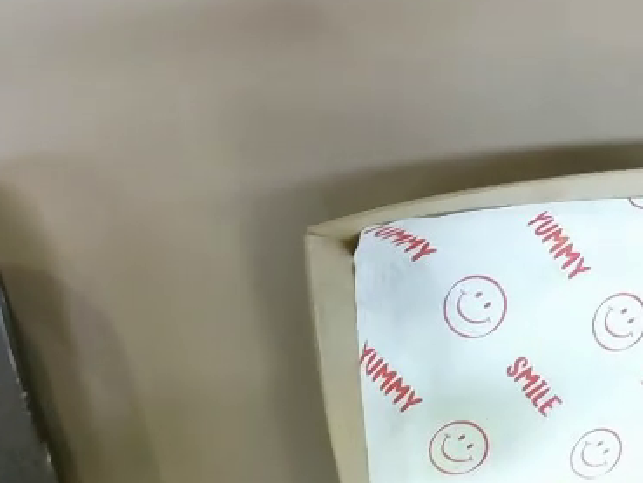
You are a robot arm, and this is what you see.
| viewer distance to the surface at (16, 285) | 0.172 m |
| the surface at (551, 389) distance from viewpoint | 0.173 m |
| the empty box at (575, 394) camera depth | 0.174 m |
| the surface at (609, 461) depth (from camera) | 0.177 m |
